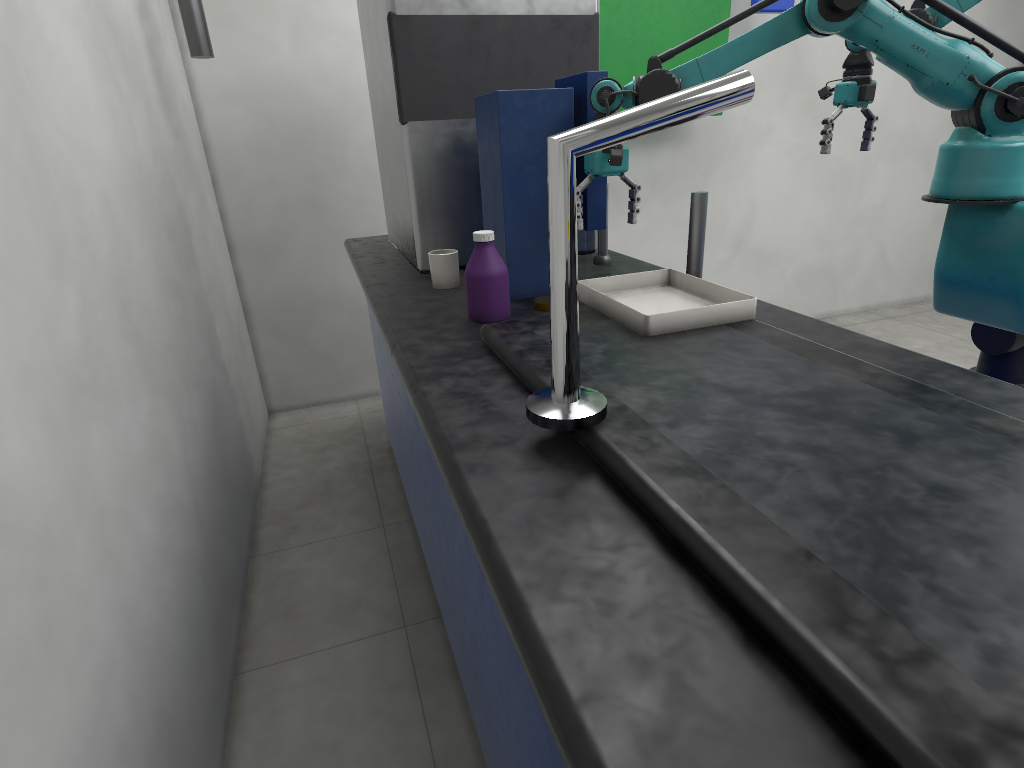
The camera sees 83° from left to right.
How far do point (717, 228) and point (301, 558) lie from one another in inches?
113.82

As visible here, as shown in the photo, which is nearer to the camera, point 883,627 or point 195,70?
point 883,627

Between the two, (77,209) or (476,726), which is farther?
(476,726)

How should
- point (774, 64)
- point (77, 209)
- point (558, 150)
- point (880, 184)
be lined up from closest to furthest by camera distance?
point (558, 150)
point (77, 209)
point (774, 64)
point (880, 184)

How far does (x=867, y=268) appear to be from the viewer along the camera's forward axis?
396.7 cm

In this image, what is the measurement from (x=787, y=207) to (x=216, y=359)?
3293 millimetres

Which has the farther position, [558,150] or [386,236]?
[386,236]

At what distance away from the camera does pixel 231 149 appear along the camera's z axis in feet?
8.39

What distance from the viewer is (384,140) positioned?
1803 mm

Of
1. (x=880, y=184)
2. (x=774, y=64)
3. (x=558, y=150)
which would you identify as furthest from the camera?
(x=880, y=184)

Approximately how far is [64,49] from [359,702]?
1.55 m

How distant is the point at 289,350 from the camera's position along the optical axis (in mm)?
2943

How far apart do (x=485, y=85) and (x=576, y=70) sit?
255 mm

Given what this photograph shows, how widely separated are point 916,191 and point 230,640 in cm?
457.6

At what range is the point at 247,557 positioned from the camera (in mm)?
1935

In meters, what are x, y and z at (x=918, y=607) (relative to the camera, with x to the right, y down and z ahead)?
(0.285, 0.157, 0.409)

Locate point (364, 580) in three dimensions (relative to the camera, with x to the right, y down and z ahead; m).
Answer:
(-0.465, 0.620, 1.838)

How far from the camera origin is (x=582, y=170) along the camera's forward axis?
4.348 feet

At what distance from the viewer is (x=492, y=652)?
2.948ft

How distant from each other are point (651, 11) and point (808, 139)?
140.2 centimetres

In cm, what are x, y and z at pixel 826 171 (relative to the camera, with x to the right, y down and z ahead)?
(193.2, -130.6, 358.1)

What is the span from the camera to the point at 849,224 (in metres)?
3.78

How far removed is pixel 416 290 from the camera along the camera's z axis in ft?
4.93
